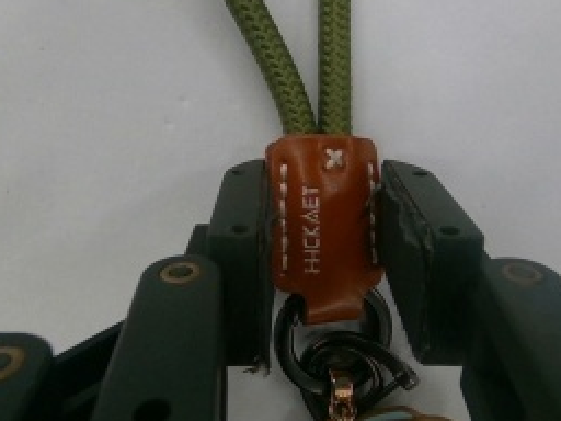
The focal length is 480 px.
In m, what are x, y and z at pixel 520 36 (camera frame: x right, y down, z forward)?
(0.056, -0.041, 0.109)

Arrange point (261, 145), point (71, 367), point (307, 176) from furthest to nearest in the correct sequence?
point (261, 145), point (307, 176), point (71, 367)

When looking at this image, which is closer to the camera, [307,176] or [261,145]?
[307,176]

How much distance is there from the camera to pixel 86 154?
11.0cm

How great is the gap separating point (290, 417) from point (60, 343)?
0.057 metres

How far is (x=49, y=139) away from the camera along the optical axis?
109 mm

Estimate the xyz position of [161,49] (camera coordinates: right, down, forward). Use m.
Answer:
(-0.027, -0.036, 0.108)

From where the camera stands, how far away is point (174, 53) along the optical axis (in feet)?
0.355

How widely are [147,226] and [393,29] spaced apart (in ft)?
0.238

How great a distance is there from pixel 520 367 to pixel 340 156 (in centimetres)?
4.6

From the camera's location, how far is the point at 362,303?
0.094 metres

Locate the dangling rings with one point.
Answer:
[329, 345]

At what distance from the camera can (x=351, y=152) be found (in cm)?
8.9

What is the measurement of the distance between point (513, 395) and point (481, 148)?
0.063 meters

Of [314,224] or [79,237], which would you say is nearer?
[314,224]

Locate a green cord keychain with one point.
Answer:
(334, 47)

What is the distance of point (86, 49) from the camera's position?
0.108m

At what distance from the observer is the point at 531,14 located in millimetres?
108

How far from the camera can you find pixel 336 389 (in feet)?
0.318
